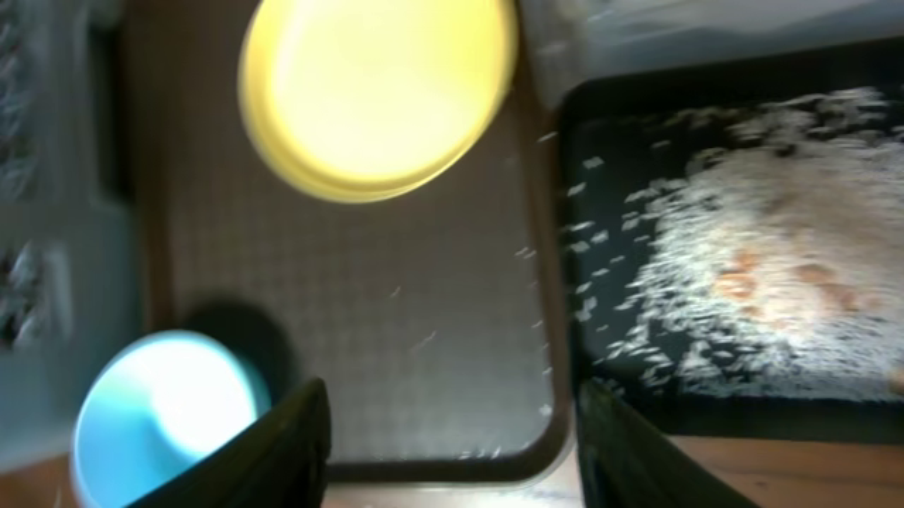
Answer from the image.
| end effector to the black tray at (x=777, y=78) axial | 193 mm |
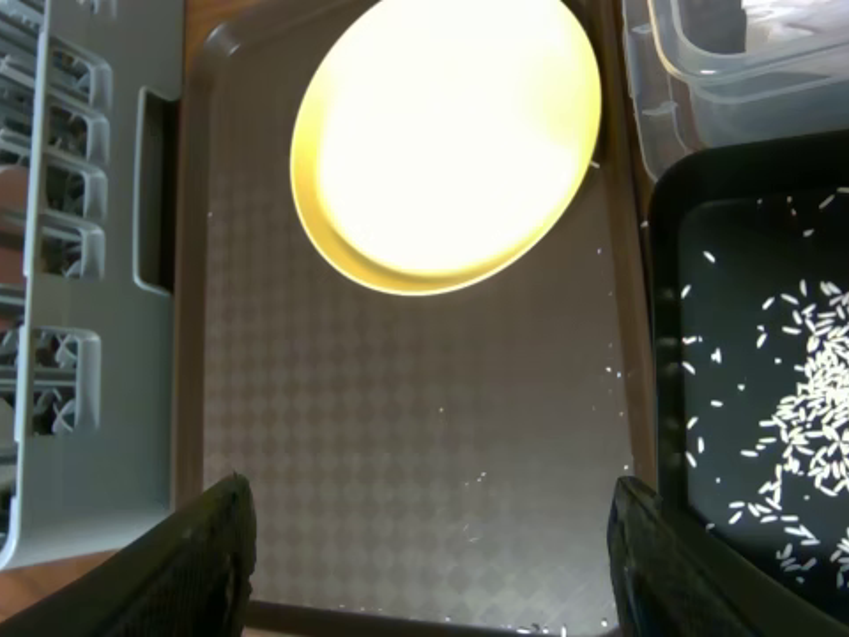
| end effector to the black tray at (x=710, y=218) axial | 188 mm |
